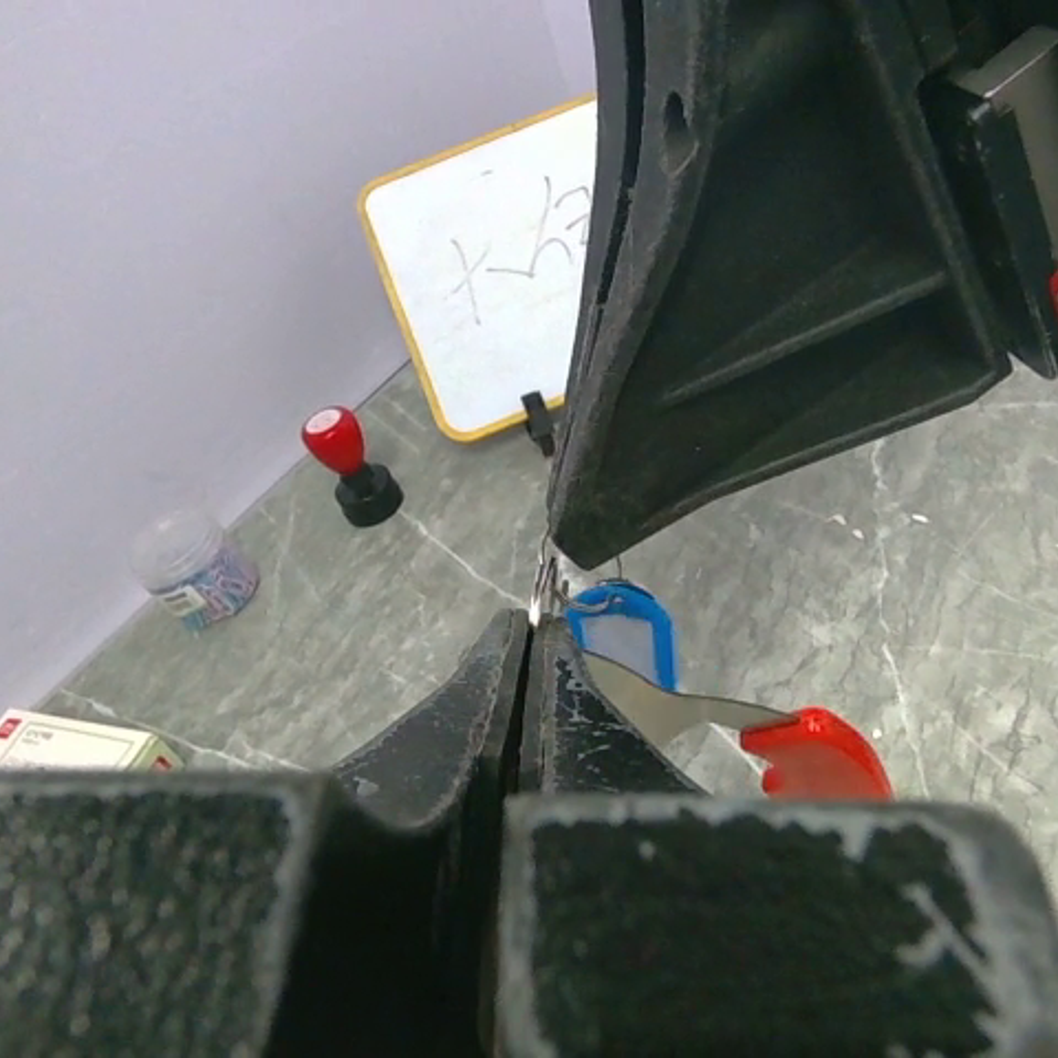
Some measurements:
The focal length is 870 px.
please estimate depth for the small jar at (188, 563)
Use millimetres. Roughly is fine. 519 mm
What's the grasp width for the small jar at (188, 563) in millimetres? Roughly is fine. 76 mm
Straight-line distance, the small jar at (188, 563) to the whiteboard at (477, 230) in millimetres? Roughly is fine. 293 mm
